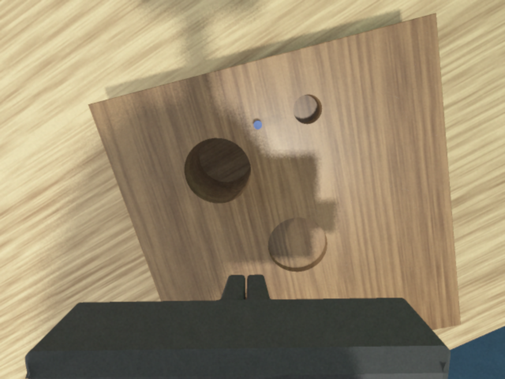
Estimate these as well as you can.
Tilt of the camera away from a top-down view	16°
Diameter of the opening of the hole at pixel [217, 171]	4 cm
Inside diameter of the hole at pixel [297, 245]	4 cm
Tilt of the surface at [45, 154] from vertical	90°
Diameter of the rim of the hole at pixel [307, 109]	2 cm
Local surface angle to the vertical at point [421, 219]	90°
